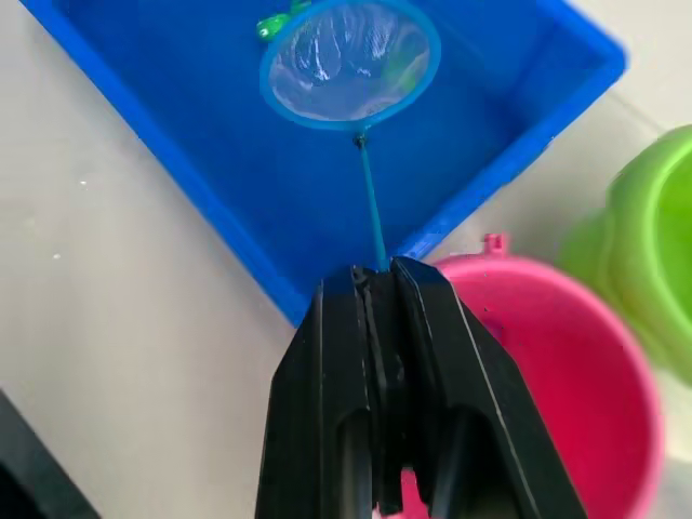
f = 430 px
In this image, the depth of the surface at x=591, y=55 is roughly 7.9 inches.
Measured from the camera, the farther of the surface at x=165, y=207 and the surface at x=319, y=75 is the surface at x=165, y=207.
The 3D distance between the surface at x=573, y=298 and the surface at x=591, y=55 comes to 5.0 inches.
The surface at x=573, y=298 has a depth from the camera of 6.1 inches.
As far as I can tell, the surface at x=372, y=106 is 7.5 inches from the camera.
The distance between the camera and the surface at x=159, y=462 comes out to 8.7 inches.
